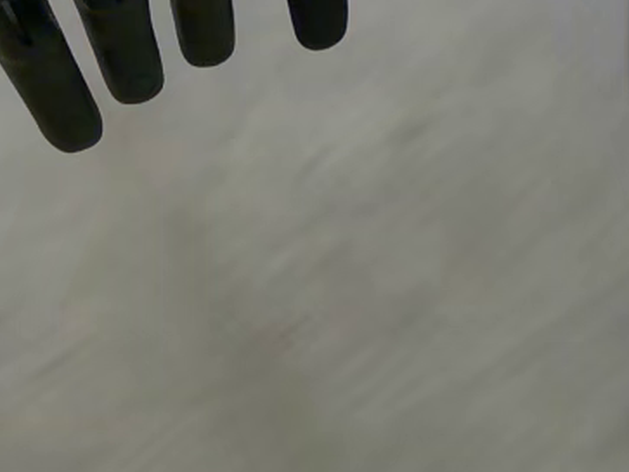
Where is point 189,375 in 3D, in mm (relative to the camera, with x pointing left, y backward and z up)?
(113, -612, -127)

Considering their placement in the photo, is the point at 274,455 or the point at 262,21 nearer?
the point at 274,455

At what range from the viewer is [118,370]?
1.950ft

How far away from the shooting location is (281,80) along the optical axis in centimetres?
75.1

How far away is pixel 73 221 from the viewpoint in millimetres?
629

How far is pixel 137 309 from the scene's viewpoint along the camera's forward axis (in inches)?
24.33

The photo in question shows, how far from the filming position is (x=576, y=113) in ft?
2.865

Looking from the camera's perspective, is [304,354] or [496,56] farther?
[496,56]

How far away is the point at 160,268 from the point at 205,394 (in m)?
0.125

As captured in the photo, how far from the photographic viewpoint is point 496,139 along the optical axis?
0.817 metres

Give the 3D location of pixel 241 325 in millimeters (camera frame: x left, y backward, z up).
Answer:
(69, -643, -85)

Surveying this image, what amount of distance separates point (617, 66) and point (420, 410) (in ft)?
1.869

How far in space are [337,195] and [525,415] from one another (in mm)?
307

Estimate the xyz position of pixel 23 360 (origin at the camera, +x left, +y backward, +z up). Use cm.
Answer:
(24.6, -57.4, -10.5)

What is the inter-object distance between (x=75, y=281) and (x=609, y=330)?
582 millimetres

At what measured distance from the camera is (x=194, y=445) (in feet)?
1.941

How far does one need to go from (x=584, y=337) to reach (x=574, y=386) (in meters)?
0.060

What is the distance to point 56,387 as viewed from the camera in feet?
1.883

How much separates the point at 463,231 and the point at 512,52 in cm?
26.9

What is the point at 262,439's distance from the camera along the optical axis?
2.003 ft

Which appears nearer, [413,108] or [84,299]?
[84,299]
